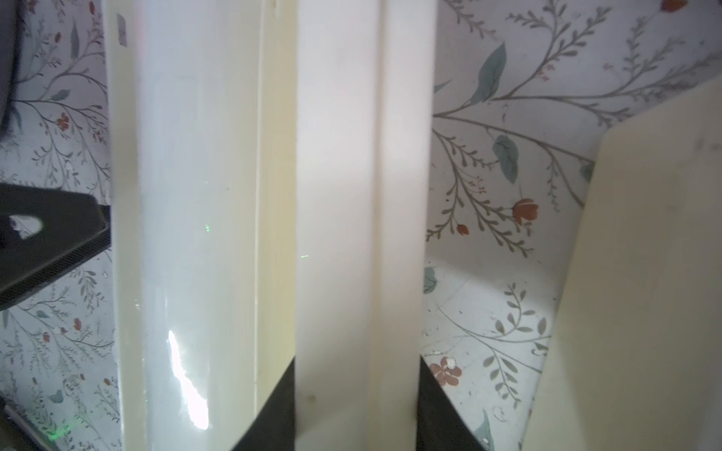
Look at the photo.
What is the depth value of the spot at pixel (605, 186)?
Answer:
Estimated at 11.7 centimetres.
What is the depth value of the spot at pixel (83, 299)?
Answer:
Estimated at 23.9 centimetres.
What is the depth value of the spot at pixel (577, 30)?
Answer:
Estimated at 11.7 centimetres.
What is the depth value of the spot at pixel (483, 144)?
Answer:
Estimated at 13.1 centimetres.
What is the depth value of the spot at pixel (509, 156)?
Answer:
Estimated at 12.8 centimetres.
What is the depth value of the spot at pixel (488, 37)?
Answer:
Estimated at 12.7 centimetres.
